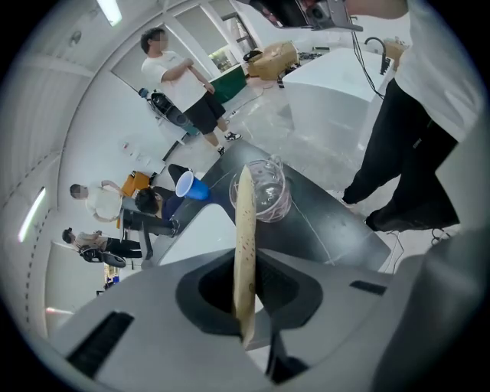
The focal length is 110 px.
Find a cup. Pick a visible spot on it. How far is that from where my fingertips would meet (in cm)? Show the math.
Where the fingertips would meet: at (252, 246), depth ≈ 11.0 cm
Cup: at (189, 187), depth ≈ 26.6 cm
Forward = object depth − fingertip depth = 26.6 − 11.0 = 15.6 cm
Right of the fingertips ≈ -14.3 cm
Down from the fingertips ≈ -6.8 cm
Distance = √(forward² + right² + down²) = √(15.6² + (-14.3)² + (-6.8)²) = 22.2 cm
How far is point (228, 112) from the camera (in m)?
1.986
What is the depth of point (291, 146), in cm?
113.5
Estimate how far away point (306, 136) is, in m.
1.077
